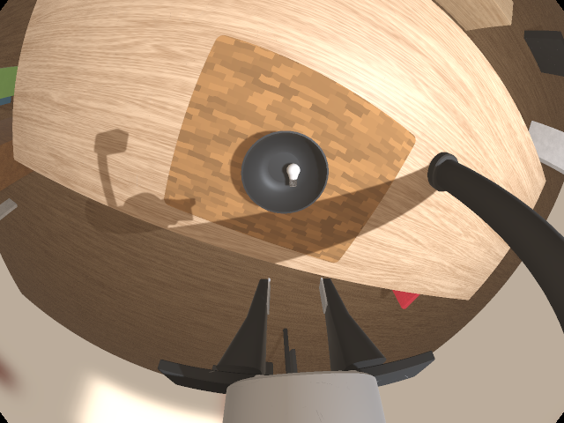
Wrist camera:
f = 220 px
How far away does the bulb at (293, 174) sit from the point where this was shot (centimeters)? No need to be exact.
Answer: 36 cm
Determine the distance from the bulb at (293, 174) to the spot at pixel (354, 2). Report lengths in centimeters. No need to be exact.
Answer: 34 cm
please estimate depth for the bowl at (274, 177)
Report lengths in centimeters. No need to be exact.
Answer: 38 cm
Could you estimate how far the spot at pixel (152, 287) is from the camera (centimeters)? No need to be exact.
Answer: 155 cm
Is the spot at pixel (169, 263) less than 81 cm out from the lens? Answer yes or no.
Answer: No
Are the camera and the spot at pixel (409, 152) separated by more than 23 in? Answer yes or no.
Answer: No
